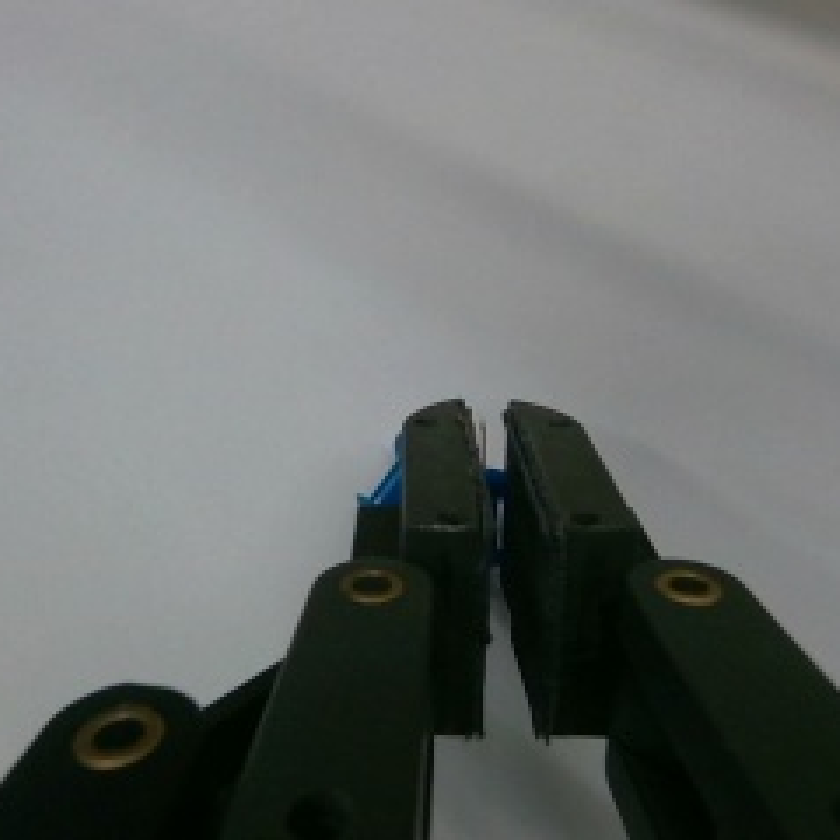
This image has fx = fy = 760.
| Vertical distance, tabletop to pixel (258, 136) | 0.0 cm |
